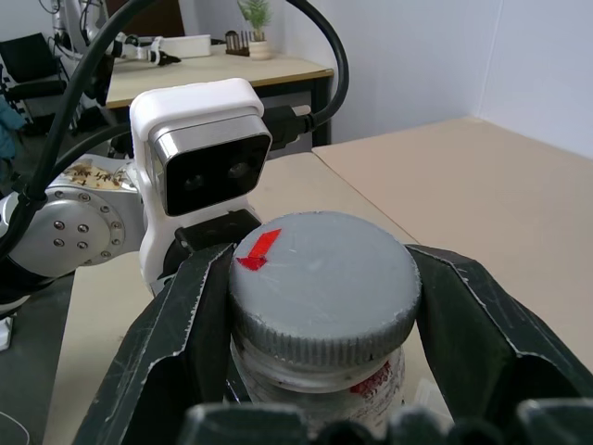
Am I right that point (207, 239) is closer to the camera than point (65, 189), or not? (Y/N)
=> Y
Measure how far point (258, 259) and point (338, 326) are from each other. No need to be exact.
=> 3 cm
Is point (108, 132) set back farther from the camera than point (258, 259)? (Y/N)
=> Y
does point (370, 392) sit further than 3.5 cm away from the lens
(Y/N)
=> Y
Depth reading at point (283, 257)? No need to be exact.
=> 9 cm
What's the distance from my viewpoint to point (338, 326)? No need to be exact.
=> 8 cm
